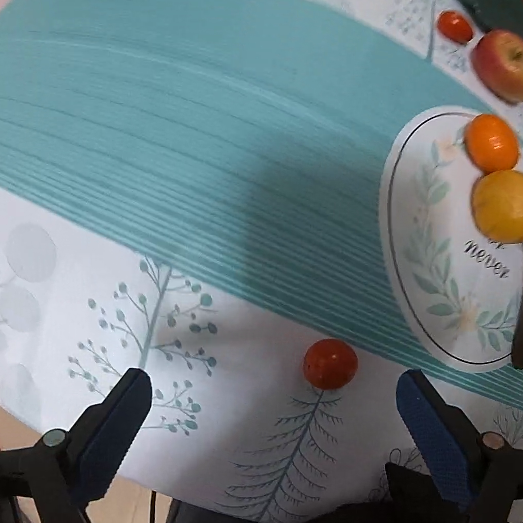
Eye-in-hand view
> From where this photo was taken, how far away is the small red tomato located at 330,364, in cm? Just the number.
15.8
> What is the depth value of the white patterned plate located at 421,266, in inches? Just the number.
7.3
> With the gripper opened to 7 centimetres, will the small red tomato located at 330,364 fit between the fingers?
Yes
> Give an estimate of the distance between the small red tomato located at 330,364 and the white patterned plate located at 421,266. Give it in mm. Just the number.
88
